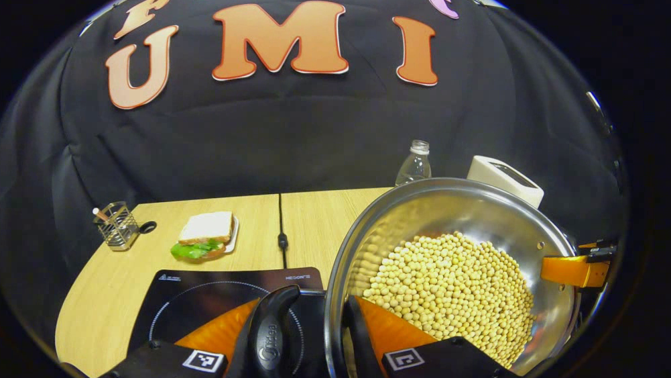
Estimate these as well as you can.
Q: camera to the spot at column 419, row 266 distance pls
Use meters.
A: 0.188 m
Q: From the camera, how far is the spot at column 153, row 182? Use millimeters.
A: 474 mm
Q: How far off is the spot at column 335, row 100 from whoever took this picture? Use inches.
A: 19.2 in
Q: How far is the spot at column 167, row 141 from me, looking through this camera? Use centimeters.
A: 42.7 cm
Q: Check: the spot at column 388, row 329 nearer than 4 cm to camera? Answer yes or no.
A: no
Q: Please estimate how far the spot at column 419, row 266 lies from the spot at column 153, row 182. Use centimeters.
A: 71.2 cm
